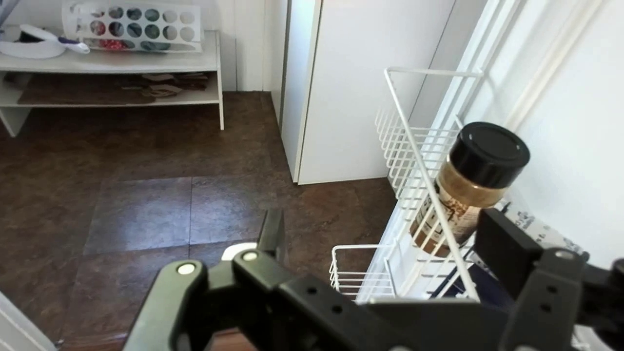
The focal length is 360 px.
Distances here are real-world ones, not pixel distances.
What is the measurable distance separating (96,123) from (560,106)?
4.650 feet

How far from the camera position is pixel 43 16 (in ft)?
4.048

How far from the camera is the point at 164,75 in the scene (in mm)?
1200

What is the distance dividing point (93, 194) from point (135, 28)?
55.2cm

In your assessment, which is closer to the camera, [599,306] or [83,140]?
[599,306]

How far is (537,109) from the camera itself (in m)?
0.319

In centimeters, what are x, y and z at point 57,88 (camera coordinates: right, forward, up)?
(-89.5, 124.9, 31.1)

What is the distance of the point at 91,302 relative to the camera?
2.854 ft

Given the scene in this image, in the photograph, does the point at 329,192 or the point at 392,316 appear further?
the point at 329,192

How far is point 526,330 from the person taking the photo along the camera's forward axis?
76mm

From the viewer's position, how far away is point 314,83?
0.960 m

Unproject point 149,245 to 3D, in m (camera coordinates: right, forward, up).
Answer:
(-0.458, 0.992, -0.187)

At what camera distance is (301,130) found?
106.1 cm

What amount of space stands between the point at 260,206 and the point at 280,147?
0.293 m

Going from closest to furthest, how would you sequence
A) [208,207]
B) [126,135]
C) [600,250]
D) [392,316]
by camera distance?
1. [392,316]
2. [600,250]
3. [208,207]
4. [126,135]

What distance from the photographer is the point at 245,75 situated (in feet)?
4.990

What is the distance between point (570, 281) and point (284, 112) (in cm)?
120.4

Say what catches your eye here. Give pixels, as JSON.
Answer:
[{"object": "spice bottle", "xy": [465, 192]}]
